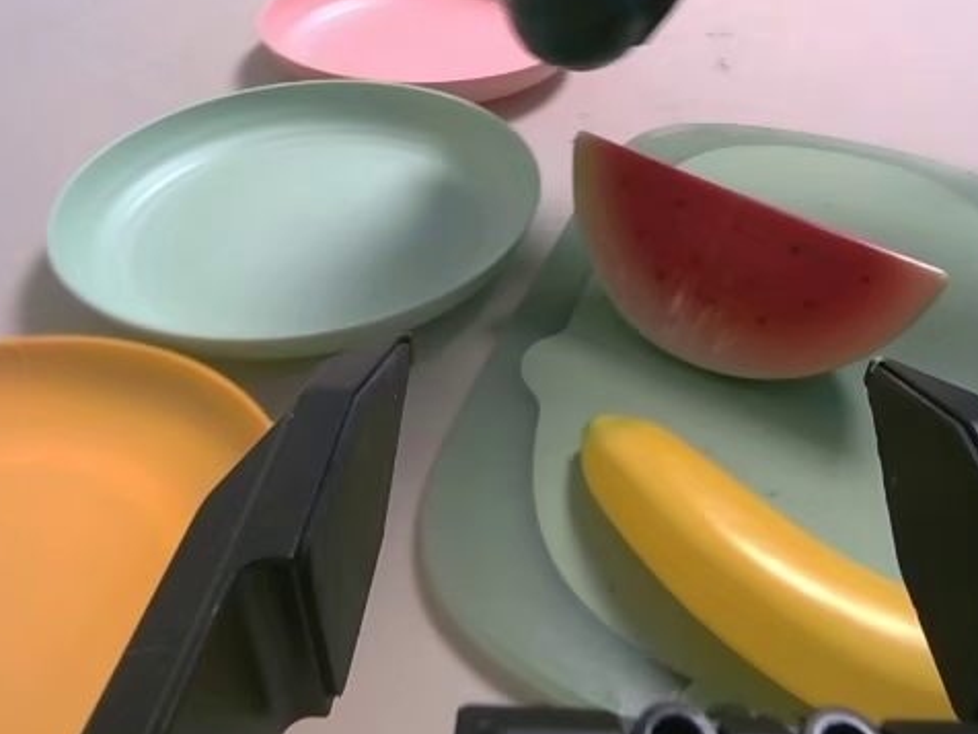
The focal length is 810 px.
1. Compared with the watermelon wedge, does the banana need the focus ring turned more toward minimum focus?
yes
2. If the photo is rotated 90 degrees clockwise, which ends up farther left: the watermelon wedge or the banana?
the banana
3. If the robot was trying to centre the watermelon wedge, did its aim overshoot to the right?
no
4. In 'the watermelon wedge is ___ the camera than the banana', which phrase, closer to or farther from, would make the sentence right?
farther from
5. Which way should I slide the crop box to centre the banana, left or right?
right
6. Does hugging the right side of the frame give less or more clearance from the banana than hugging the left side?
less
